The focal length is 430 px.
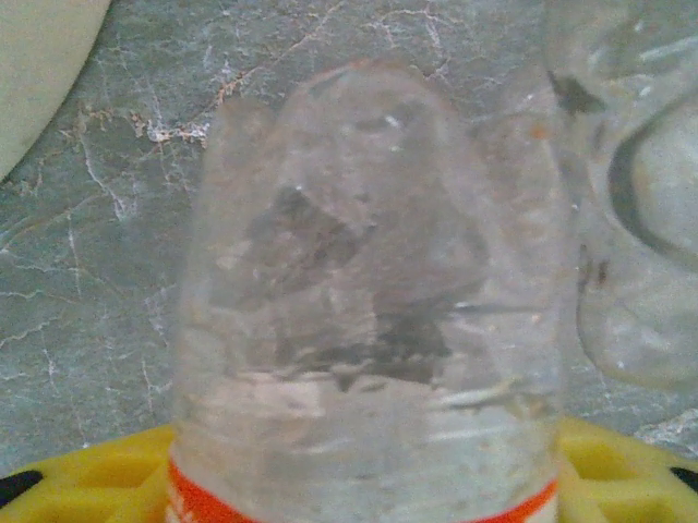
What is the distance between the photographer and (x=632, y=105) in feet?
0.294

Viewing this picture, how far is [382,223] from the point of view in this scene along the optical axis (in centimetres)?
8.5

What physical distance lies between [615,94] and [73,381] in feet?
0.451

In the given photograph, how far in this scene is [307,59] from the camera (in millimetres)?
95

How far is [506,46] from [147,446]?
0.106m

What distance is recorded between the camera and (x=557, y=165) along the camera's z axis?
0.291ft

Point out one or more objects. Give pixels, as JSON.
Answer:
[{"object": "clear plastic bottle", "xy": [371, 316]}]

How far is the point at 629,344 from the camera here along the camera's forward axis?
9.2 centimetres

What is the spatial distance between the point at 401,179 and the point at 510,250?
2.7cm

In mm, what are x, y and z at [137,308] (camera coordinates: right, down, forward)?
(-48, 11, 99)

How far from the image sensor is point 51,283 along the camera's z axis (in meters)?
0.100

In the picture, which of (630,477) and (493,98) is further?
(493,98)

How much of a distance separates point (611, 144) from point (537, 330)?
0.042 metres

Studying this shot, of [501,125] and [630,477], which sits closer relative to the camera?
[630,477]

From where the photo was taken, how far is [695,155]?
88 millimetres

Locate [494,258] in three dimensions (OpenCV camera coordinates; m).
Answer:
(0.031, -0.001, 0.087)

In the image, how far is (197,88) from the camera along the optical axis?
3.79 inches
